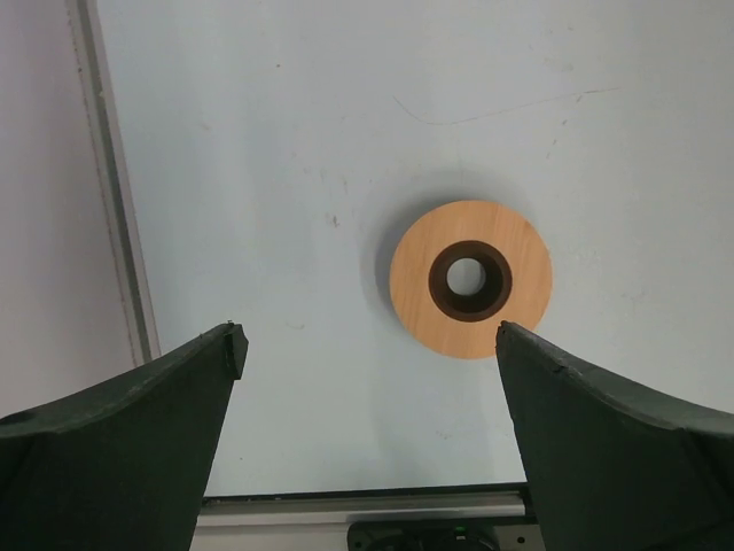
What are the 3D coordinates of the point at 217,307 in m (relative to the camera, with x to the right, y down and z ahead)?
(-0.132, 0.024, 0.384)

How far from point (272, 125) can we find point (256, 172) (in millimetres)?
39

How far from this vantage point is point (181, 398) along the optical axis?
106 millimetres

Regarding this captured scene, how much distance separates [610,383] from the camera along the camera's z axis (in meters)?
0.092

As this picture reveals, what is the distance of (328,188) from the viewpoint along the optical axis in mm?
359

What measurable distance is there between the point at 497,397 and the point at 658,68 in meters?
0.276

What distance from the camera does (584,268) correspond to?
13.69 inches

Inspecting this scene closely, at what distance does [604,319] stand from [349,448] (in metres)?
0.238

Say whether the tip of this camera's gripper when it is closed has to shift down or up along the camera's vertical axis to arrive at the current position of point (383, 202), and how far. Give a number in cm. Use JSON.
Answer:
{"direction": "up", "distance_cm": 7.8}

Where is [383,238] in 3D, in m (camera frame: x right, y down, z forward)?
(0.010, -0.033, 0.360)

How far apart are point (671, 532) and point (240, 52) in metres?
0.385

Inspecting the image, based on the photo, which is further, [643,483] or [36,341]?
[36,341]

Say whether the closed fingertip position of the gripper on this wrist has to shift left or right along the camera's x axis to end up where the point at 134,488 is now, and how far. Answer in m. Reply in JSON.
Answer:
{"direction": "left", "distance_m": 0.043}

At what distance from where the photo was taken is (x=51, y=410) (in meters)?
0.079

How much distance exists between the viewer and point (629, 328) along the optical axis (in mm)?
351

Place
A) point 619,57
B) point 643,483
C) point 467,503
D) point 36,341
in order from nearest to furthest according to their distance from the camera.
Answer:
point 643,483, point 619,57, point 36,341, point 467,503

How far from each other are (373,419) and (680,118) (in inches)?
13.11

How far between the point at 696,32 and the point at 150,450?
0.413 meters

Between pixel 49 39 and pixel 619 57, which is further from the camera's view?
pixel 49 39

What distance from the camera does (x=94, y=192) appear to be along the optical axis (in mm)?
385

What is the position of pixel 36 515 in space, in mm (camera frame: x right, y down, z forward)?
(-47, 33, 63)

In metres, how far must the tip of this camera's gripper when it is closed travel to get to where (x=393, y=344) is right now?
0.228

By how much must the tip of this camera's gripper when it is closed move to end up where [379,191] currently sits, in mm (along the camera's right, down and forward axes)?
(8, -87, 206)

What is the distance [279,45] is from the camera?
0.346 metres

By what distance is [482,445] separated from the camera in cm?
37.9

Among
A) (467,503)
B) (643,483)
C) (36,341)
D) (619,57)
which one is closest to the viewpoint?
(643,483)

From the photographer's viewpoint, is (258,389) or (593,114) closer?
(593,114)
